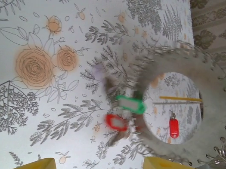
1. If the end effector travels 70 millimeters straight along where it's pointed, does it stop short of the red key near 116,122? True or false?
True
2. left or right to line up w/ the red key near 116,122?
The answer is right.
